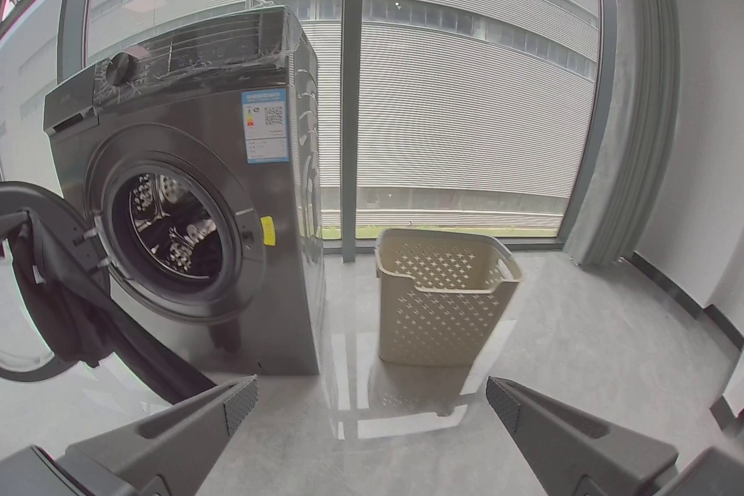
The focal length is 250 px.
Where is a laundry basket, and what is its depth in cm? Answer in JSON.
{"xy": [449, 313], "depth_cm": 58.9}
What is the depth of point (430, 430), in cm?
53.7
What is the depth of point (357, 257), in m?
1.236
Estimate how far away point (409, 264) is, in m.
0.797
